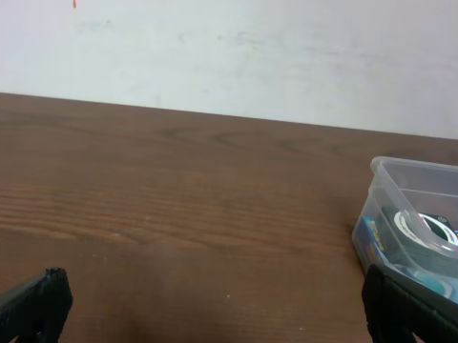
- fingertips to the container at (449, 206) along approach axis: 21.8 centimetres
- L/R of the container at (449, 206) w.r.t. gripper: right
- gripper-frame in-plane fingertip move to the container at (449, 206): right by 26.6 centimetres / down by 11.1 centimetres
